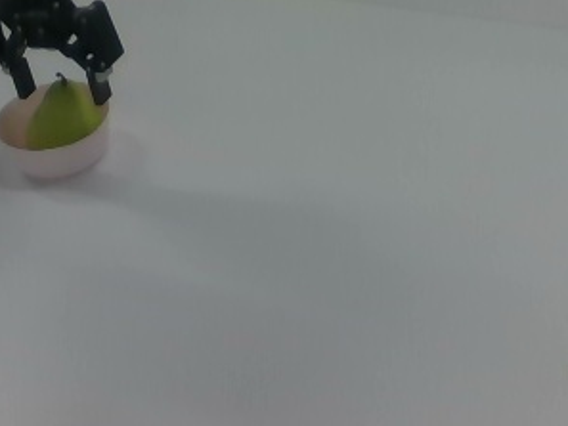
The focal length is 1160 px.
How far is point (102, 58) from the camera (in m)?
1.07
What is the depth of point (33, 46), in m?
1.10
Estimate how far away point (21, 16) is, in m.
1.09
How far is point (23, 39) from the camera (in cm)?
110.4
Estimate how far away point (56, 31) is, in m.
1.08
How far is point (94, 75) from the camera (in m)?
1.09
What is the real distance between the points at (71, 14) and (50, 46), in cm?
4.6
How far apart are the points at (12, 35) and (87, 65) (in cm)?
8.0
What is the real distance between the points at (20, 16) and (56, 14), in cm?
4.4
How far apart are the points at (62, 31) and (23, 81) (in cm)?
10.0
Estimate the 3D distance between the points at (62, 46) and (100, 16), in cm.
4.8
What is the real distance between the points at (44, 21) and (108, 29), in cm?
6.0
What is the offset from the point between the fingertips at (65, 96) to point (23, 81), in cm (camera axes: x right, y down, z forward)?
-4.3, -1.5, 1.1
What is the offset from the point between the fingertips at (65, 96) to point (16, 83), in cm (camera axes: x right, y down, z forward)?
-5.0, -1.3, 0.6
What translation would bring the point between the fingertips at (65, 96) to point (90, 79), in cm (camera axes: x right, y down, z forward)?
3.0, -1.8, -4.5
